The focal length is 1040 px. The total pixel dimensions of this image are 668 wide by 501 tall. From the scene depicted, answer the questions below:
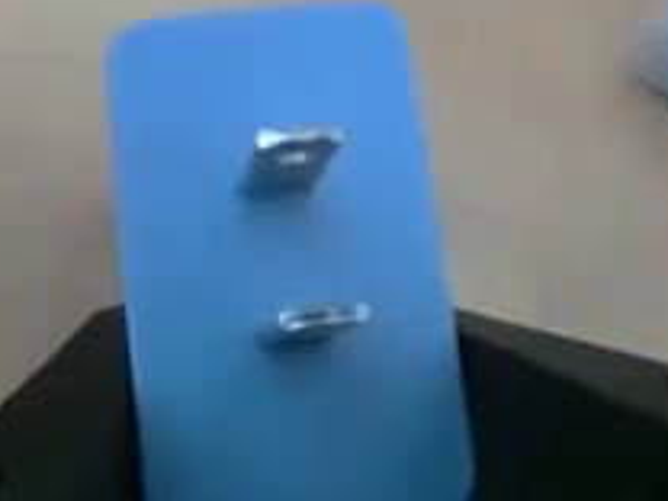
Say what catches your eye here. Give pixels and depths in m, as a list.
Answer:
- blue plug block (281, 264): 0.088 m

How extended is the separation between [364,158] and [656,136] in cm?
7.8

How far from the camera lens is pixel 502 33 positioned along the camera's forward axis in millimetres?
155

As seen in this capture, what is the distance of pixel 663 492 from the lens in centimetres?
6.5

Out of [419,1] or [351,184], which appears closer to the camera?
[351,184]

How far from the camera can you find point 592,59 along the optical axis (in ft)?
0.513

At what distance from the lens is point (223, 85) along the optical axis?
0.090 meters

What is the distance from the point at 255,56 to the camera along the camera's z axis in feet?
0.298

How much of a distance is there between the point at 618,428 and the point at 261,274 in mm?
31

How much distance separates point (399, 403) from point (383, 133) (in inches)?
0.91

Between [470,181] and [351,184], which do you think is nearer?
[351,184]

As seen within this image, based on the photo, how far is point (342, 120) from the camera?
0.092m

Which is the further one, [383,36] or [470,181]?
[470,181]

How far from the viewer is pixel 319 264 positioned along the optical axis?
0.089m

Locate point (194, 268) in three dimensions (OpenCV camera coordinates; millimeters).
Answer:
(-12, 1, 87)

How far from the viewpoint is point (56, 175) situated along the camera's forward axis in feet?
0.463

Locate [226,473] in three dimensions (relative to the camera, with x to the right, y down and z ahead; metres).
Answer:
(-0.009, 0.018, 0.085)

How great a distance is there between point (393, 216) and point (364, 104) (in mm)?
10
